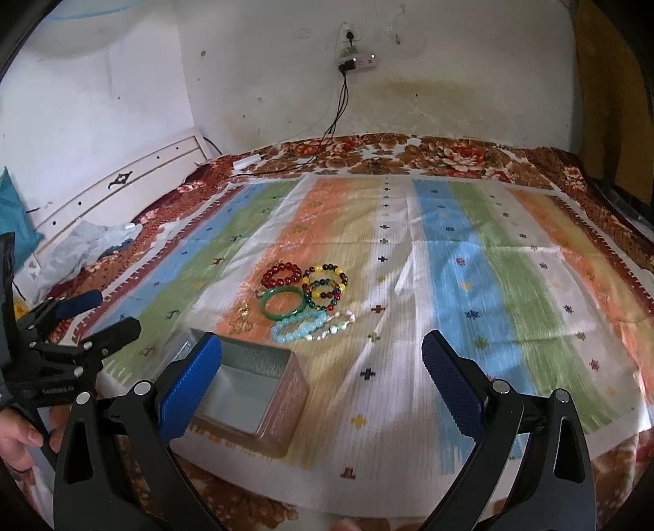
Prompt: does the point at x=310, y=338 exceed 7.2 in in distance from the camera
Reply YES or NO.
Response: YES

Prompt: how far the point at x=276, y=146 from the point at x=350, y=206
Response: 78.0 cm

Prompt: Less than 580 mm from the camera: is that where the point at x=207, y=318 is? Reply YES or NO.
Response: YES

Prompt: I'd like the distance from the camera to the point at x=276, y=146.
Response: 116.4 cm

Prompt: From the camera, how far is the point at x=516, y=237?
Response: 43.8 cm

